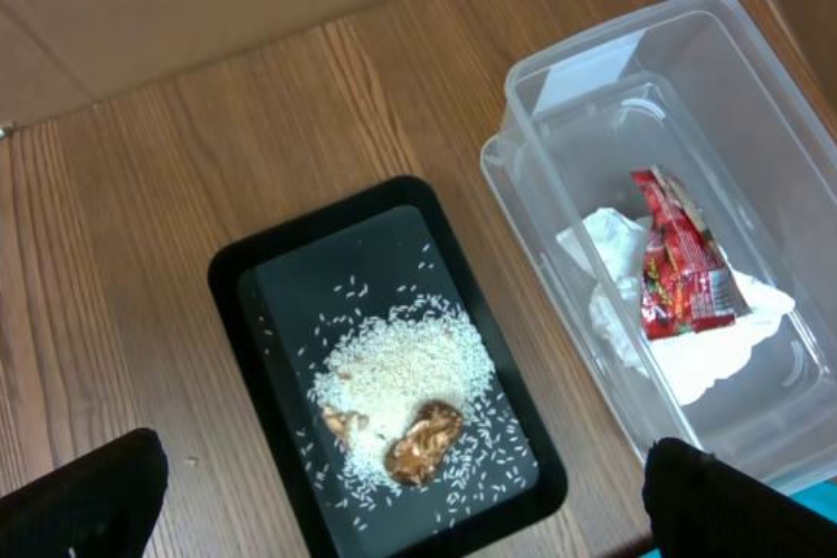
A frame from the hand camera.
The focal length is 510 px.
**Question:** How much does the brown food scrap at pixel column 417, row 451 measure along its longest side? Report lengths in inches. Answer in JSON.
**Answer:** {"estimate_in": 2.7}

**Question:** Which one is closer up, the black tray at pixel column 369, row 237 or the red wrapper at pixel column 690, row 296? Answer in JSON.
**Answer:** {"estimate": "red wrapper"}

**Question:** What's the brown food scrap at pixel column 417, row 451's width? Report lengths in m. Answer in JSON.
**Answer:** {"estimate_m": 0.033}

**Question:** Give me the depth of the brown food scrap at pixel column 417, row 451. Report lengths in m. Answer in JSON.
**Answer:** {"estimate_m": 0.380}

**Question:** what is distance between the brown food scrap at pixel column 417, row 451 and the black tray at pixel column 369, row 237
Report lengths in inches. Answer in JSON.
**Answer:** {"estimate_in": 6.9}

